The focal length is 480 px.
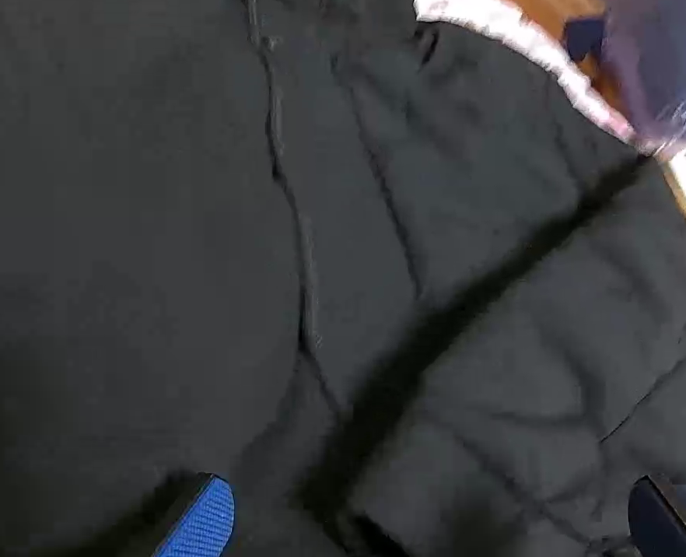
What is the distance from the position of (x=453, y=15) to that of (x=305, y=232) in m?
0.355

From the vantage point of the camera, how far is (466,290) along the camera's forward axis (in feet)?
0.729

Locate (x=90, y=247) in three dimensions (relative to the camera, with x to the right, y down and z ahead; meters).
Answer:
(-0.066, -0.010, 0.113)

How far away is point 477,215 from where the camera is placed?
0.257 meters

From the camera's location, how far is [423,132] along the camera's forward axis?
277 mm

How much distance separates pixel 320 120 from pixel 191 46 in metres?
0.075

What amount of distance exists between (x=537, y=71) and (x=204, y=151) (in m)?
0.312

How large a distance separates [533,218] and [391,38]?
17.0 cm

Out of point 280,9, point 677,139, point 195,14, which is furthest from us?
point 677,139

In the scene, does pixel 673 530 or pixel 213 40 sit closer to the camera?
pixel 673 530

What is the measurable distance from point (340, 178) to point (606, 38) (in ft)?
1.732

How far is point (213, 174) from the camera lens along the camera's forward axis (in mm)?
162

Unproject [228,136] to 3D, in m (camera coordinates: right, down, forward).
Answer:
(-0.045, -0.054, 0.176)

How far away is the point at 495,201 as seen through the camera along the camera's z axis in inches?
10.72

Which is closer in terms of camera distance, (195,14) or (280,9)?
(195,14)

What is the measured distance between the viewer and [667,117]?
1.552 feet

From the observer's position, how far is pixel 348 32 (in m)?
0.293

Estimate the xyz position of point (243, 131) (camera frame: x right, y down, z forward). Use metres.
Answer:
(-0.041, -0.059, 0.185)

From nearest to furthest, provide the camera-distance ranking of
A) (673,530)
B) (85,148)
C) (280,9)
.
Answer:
(673,530)
(85,148)
(280,9)

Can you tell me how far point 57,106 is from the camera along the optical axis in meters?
0.118

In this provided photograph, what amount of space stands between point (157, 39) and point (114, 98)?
1.86 inches

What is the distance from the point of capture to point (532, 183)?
0.305 m

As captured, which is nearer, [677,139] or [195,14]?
[195,14]
